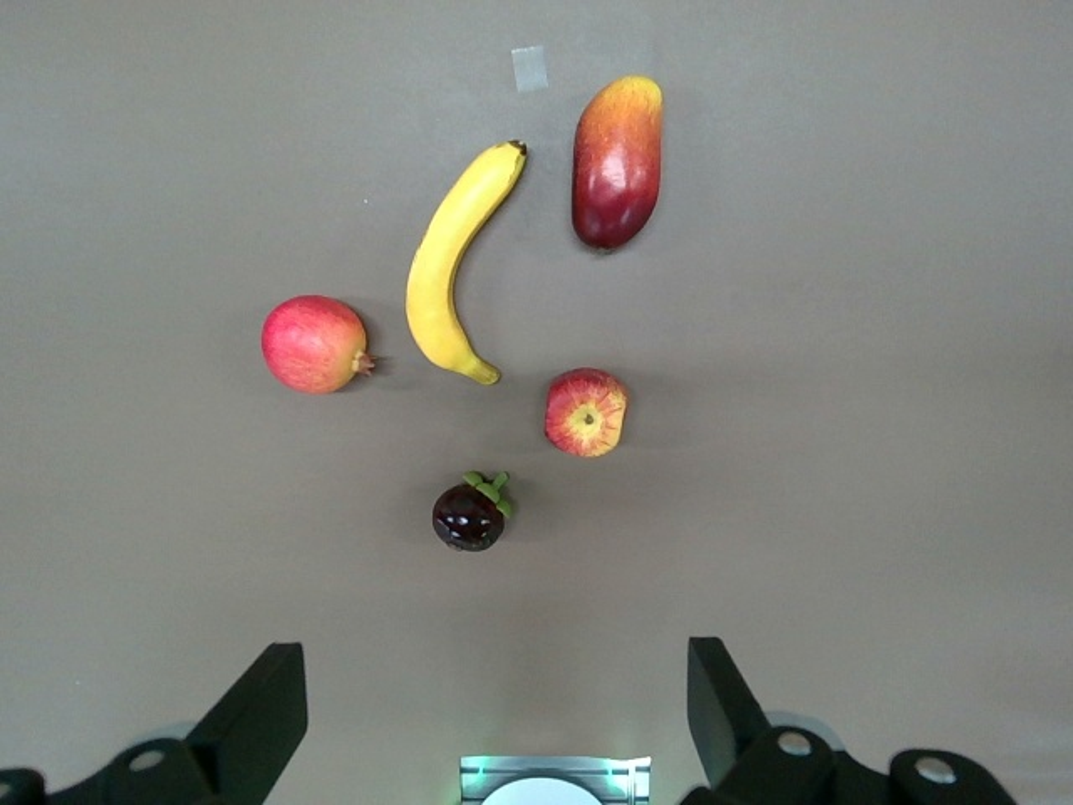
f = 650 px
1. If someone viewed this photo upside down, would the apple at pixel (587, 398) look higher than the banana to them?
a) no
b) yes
b) yes
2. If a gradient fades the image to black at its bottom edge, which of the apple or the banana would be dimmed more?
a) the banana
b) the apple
b) the apple
